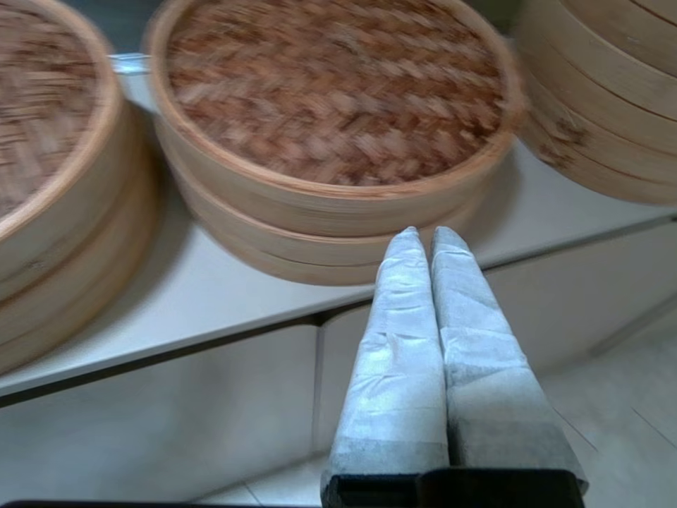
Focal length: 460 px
Measure how far the spot at [355, 101] and the spot at [358, 95] are from each other. Measure in mm. -> Approx. 7 mm.
I'd like the distance from the camera to the spot at [358, 95]. Measure in mm. -> Approx. 330 mm.
Would you say the spot at [80, 74] or the spot at [601, 199] is farther from the camera? -> The spot at [601, 199].
is the camera less than 200 mm away from the spot at [355, 101] -> No.
How far does the spot at [27, 22] lie from the point of view of this shot in mm? -> Approx. 343 mm.
Report the depth value at the spot at [163, 324]. Measure in mm. -> Approx. 346 mm.
How far into the scene is the spot at [57, 451], counting from the camera in mm? -> Approx. 425 mm.
